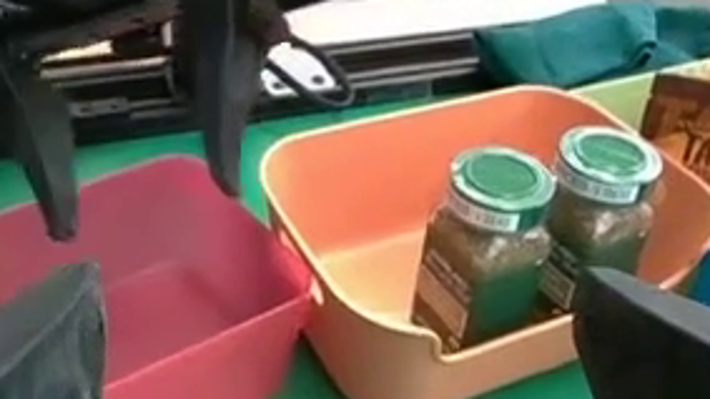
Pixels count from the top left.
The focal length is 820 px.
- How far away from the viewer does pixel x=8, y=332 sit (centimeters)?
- Depth: 8.0 cm.
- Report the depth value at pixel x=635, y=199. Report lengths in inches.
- Approximately 14.5 in.
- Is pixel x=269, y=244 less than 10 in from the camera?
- No
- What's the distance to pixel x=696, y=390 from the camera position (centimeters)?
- About 8.5 cm from the camera.
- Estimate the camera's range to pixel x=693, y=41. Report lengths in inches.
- Approximately 23.7 in.
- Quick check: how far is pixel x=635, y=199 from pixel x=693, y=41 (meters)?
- approx 0.286 m
